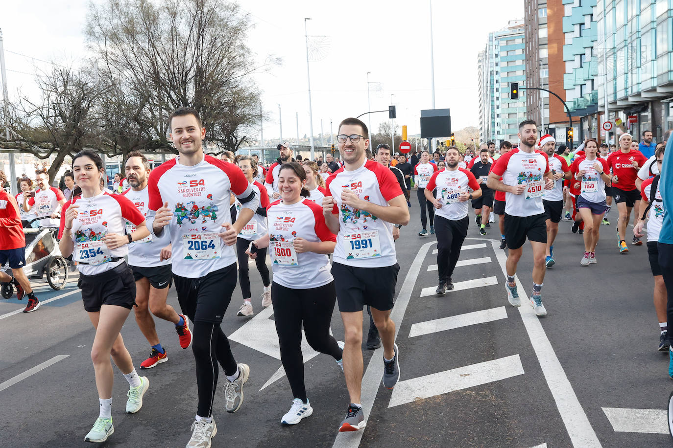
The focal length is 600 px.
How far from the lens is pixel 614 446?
3.72 m

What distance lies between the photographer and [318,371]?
541cm

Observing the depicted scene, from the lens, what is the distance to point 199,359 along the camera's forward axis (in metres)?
3.98

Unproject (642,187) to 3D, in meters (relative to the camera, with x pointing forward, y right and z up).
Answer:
(7.68, 3.89, 0.46)

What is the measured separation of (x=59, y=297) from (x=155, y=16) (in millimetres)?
30876

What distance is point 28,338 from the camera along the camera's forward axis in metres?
7.32

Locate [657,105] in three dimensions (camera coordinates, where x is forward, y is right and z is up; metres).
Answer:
(38.91, 20.64, 7.65)

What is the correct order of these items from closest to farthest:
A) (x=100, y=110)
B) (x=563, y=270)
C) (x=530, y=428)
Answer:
(x=530, y=428) → (x=563, y=270) → (x=100, y=110)

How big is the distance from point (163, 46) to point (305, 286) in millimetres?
36687

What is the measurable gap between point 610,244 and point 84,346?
9.85m

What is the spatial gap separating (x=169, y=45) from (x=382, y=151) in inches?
1237

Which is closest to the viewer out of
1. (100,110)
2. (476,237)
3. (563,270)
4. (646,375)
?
(646,375)

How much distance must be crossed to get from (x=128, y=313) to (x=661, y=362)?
4421mm

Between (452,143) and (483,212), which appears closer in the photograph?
(483,212)

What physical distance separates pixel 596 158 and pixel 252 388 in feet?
28.5

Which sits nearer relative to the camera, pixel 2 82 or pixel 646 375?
pixel 646 375

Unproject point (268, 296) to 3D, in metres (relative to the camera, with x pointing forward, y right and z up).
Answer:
(8.25, -0.93, -0.99)

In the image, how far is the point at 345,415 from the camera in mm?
4422

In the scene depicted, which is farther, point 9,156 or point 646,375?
point 9,156

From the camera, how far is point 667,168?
3.69 m

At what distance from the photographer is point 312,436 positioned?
13.4 ft

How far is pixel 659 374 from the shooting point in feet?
16.1

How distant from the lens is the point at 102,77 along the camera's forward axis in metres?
32.1
